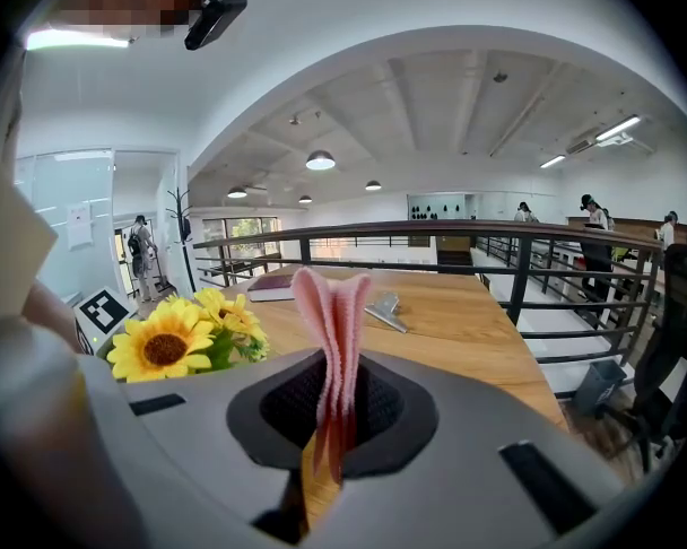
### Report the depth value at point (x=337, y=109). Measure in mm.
2499 mm

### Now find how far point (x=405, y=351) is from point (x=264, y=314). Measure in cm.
38 cm

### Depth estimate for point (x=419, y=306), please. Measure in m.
0.45 m

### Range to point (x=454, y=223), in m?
0.69 m

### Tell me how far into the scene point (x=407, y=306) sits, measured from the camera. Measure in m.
0.46 m

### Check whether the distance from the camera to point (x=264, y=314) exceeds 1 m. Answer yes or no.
no

